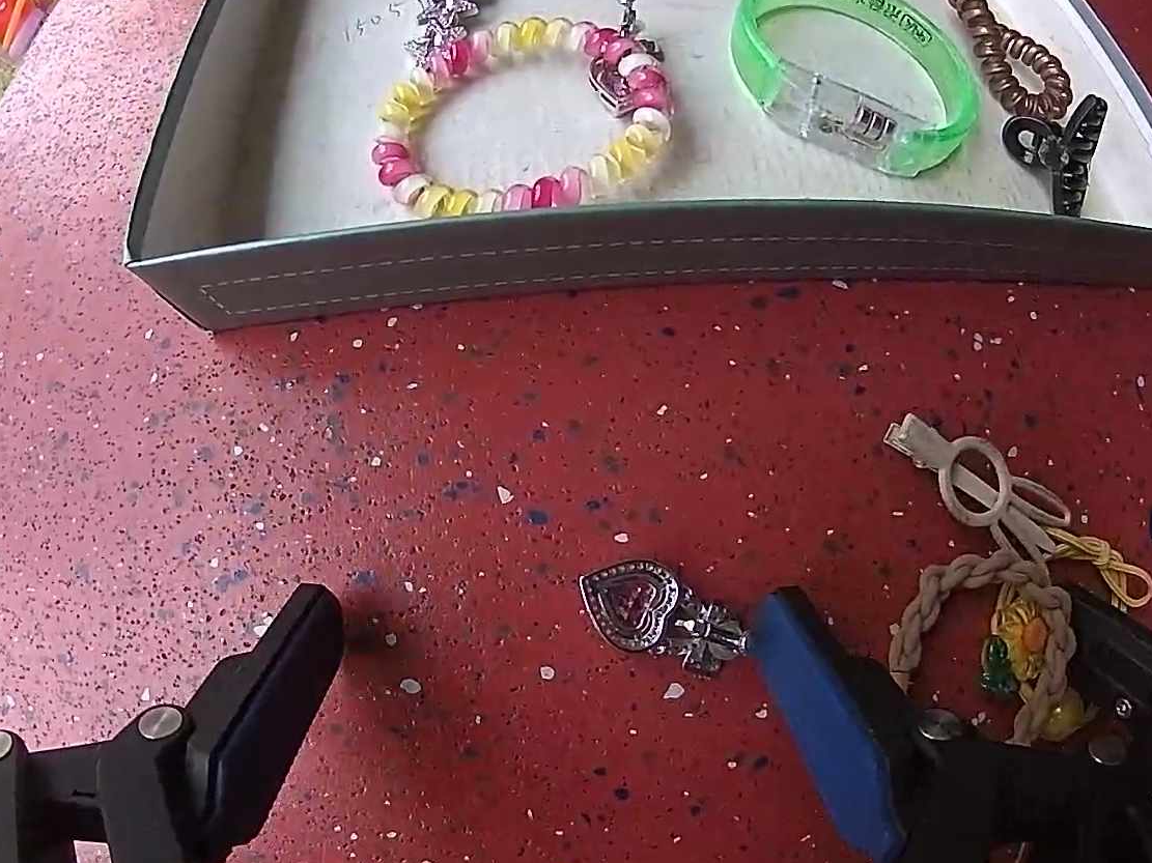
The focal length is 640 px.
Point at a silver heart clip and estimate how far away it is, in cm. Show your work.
Location: (646, 616)
Opposite edges: (651, 655), (677, 570)
Apparent span = sqrt((677 - 651)^2 + (655 - 570)^2) = 89 px
Physical span ≈ 1.7 cm
Distance = focal length * physical span / apparent span = 640 * 1.7 / 89 = 12.2 cm
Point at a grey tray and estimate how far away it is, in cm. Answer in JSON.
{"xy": [646, 259], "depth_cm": 12.5}
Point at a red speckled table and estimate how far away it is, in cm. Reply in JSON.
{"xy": [127, 492], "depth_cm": 13.0}
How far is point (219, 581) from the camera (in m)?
0.125
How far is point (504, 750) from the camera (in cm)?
11.5
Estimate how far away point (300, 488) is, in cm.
13.0
